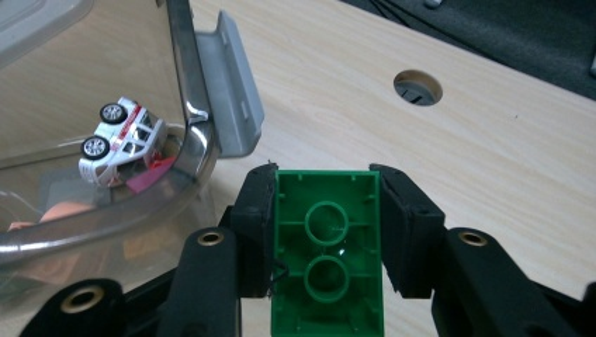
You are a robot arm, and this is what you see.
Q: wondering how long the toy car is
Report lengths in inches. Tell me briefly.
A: Approximately 2 inches.
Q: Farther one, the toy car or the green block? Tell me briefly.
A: Looks like the toy car.
